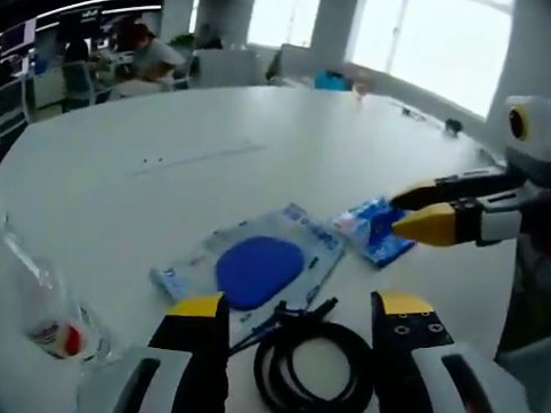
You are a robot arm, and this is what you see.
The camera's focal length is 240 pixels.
Taking point 307,397 as the reference, point 468,273 is farther away by 0.13 m.
Of point 262,187 and point 107,243, nearest the camera position is point 107,243.
By my estimate, point 145,121 is 0.56 m from the camera.
The image puts point 191,16 at a depth of 3.98 m.
Point 145,121 lies at a distance from point 468,273 of about 0.79 m.
Point 345,25 lies at roughly 2.17 m from the camera.
The distance separating point 107,243 and point 262,187 is roughly 0.25 m.
The estimated distance from point 345,25 to point 307,397 is 3.12 m.
